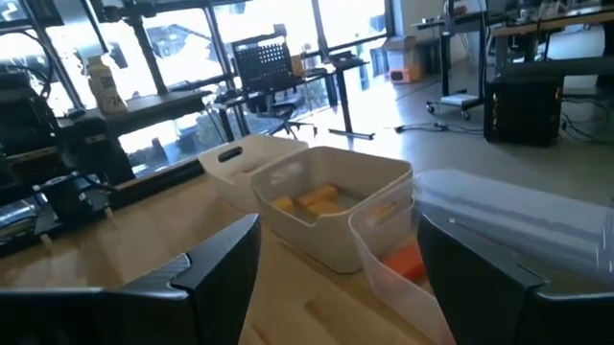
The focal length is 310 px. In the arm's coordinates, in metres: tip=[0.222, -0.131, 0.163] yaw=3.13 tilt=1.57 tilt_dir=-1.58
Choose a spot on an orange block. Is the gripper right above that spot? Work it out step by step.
Orange block: pixel (404, 263)
Spot straight below the gripper: below the picture
Error right in the picture ≈ 0.049 m
Error up in the picture ≈ 0.161 m
Picture right, in the arm's axes = (cos(yaw), sin(yaw)) = (cos(3.13), sin(3.13)) = (-1.000, 0.012)
Picture up, in the arm's axes = (-sin(yaw), cos(yaw)) = (-0.012, -1.000)
Move = error right · picture right + error up · picture up = 0.049 · (-1.000, 0.012) + 0.161 · (-0.012, -1.000) = (-0.051, -0.160) m
Goal = tip + move = (0.222, -0.131) + (-0.051, -0.160) = (0.171, -0.291) m
Length of the move = √((-0.051)² + (-0.160)²) = 0.168 m
Lined up (within 0.02 m)? 0.168 ≥ 0.02, so no
